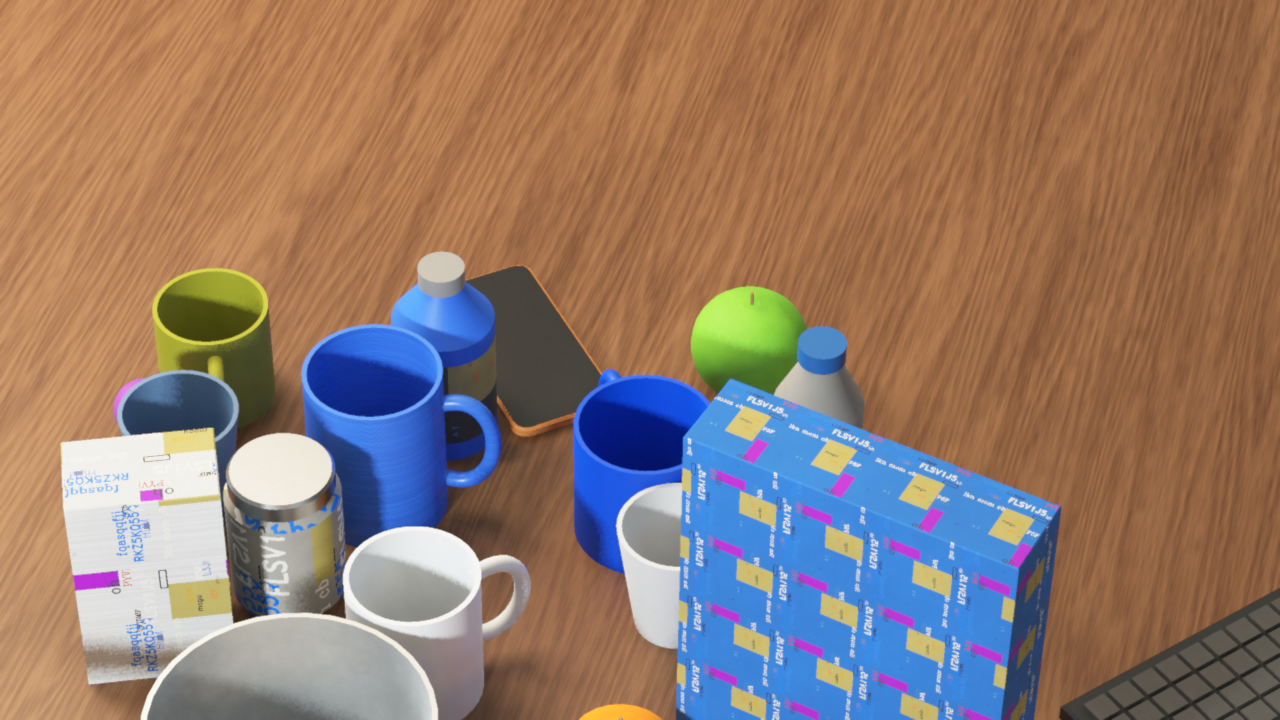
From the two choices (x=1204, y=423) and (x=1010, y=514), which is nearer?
(x=1010, y=514)

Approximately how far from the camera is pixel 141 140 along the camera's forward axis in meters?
2.526

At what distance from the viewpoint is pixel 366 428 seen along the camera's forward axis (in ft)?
7.059

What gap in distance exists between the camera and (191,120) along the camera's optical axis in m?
2.543

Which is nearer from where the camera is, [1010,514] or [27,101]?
[1010,514]

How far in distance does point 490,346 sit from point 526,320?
0.437ft

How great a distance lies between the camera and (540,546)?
2228mm

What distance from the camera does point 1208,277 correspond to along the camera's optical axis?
242.7 cm

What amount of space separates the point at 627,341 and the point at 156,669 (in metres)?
0.424

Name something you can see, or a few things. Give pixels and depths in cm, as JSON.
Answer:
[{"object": "phone", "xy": [534, 354], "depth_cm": 234.9}, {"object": "box", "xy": [145, 549], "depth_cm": 206.5}]

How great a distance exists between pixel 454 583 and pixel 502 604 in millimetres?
73

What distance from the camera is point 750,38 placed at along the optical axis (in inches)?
103.25

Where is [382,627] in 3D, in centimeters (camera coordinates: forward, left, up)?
(205.2, 15.2, -15.8)

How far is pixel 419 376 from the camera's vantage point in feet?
7.296

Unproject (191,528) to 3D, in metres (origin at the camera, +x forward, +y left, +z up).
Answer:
(2.059, 0.266, -0.100)

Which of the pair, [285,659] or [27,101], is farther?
[27,101]

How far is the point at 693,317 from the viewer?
7.843ft

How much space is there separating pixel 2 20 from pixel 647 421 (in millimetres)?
691
